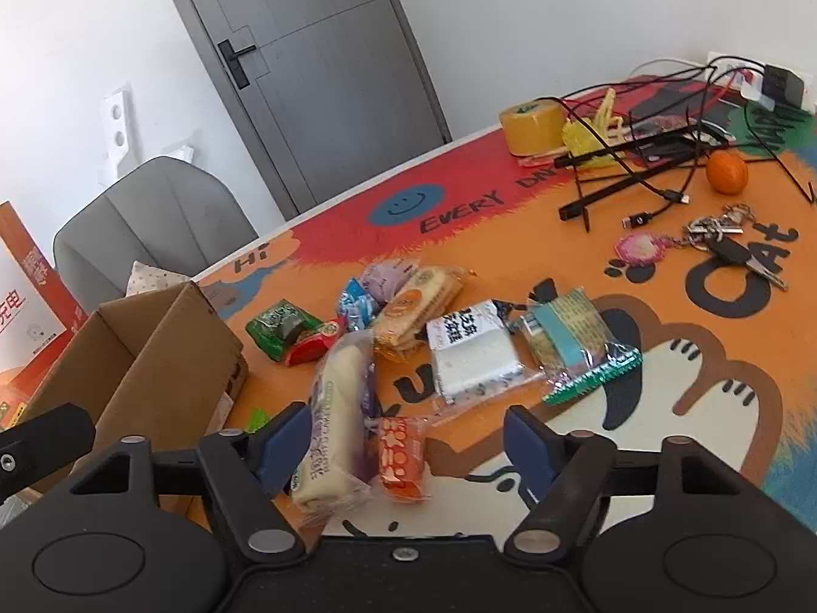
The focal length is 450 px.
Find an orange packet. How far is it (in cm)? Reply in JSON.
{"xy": [402, 457], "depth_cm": 23.3}
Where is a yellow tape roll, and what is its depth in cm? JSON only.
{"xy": [532, 125], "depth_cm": 48.7}
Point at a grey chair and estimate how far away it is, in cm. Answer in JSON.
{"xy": [151, 225], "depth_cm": 94.2}
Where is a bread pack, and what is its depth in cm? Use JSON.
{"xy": [336, 418], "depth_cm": 25.6}
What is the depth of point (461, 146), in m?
0.61
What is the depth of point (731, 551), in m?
0.04
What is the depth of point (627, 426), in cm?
21.9
